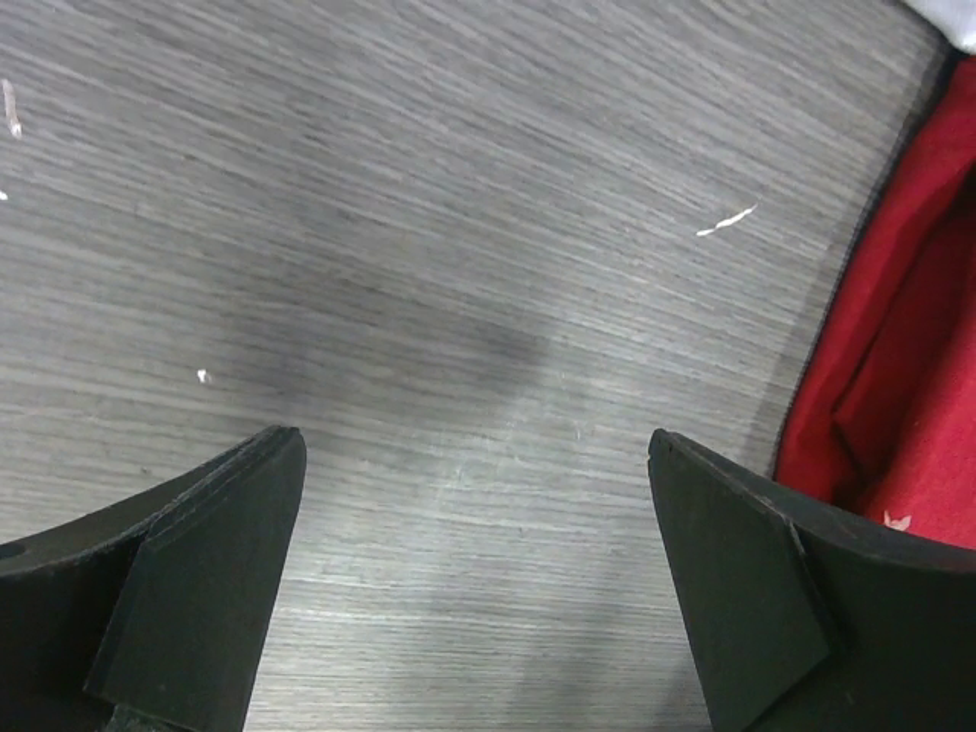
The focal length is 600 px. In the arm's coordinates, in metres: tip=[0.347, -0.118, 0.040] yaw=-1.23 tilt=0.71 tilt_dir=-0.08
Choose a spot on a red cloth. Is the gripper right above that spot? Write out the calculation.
Red cloth: at (879, 435)
Where the gripper would land: (445, 411)
Error right in the image ≈ 0.150 m
Error up in the image ≈ -0.018 m
Image right, in the arm's axes = (cos(yaw), sin(yaw)) = (cos(-1.23), sin(-1.23)) = (0.334, -0.942)
Image up, in the arm's axes = (-sin(yaw), cos(yaw)) = (0.942, 0.334)
Move = error right × image right + error up × image up = 0.150 × (0.334, -0.942) + (-0.018) × (0.942, 0.334) = (0.033, -0.147) m
Target = tip + move = (0.347, -0.118) + (0.033, -0.147) = (0.380, -0.265) m
Length of the move = √(0.033² + (-0.147)²) = 0.151 m
Lined up (within 0.02 m)? 0.151 ≥ 0.02, so no
